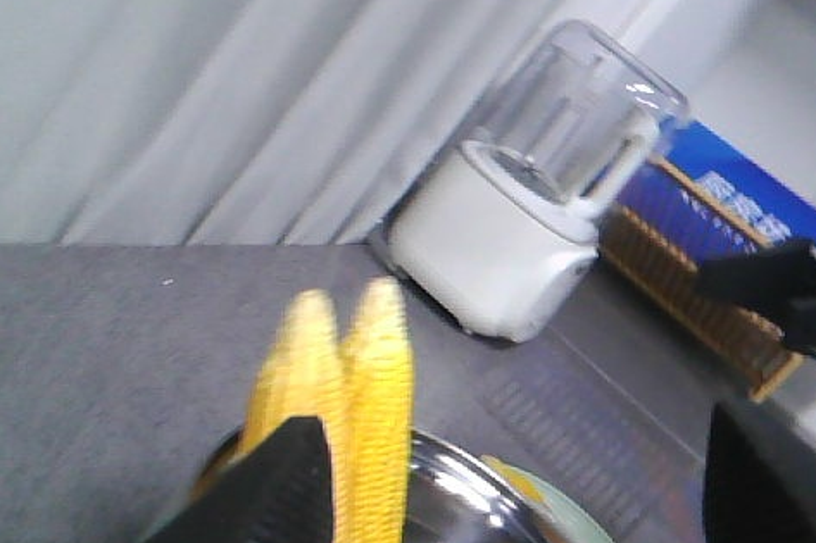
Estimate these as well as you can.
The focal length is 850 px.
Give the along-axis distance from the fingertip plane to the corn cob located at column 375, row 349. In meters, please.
0.248 meters or so.
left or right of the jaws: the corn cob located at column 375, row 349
Hmm, left.
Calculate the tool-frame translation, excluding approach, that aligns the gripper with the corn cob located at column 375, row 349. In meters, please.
Move the gripper 0.060 meters left and 0.113 meters down.
